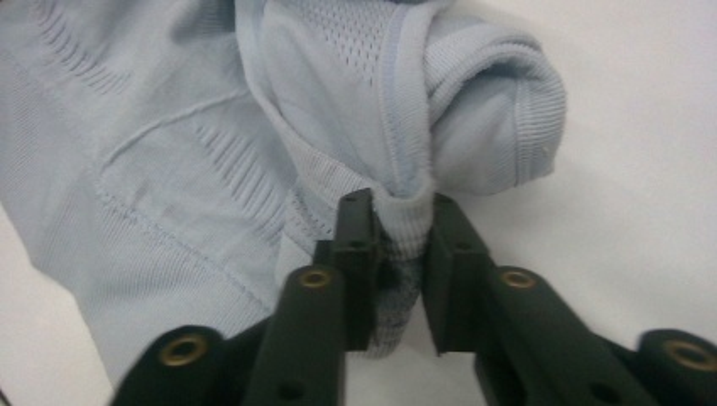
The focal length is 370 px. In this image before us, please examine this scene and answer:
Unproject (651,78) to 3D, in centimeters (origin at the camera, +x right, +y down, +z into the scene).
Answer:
(13.6, -5.7, 16.8)

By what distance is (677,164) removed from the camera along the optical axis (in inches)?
5.93

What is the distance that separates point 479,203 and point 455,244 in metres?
0.08

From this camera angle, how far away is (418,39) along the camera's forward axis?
0.306ft

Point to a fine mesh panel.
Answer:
(355, 43)

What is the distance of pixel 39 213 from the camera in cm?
17.8

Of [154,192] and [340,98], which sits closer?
[340,98]

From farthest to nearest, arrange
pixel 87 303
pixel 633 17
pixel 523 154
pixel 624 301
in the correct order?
pixel 633 17 > pixel 87 303 > pixel 624 301 > pixel 523 154

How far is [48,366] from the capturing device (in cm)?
14.9

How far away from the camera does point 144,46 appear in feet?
0.62

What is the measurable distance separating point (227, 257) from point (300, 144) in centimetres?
6.0

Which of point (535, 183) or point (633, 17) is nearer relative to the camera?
point (535, 183)

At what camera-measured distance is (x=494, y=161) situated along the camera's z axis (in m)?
0.10

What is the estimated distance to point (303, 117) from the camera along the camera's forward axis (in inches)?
4.41

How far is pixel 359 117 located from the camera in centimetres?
9.5

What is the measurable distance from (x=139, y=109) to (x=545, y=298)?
0.19m

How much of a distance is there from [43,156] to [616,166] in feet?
0.90

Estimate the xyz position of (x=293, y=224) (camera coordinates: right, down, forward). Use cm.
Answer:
(-2.4, 0.8, 13.6)
